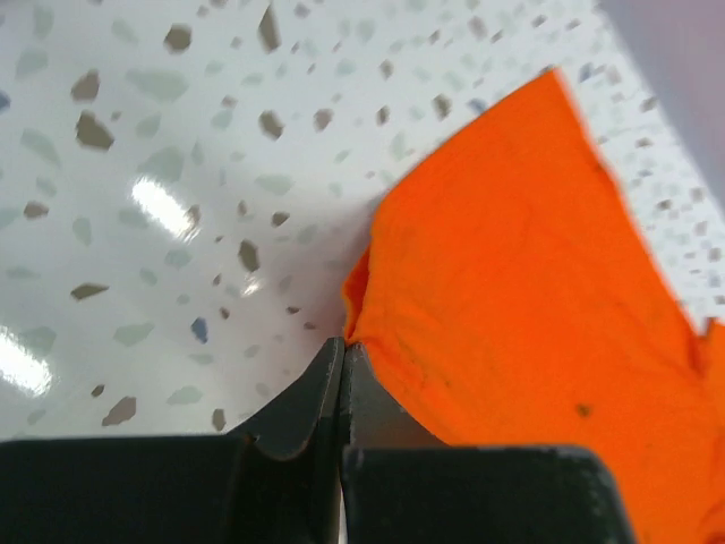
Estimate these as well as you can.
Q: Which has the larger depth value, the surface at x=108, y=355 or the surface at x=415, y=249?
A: the surface at x=415, y=249
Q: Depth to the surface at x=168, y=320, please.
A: 0.268 m
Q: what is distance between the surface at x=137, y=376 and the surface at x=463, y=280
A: 0.244 m
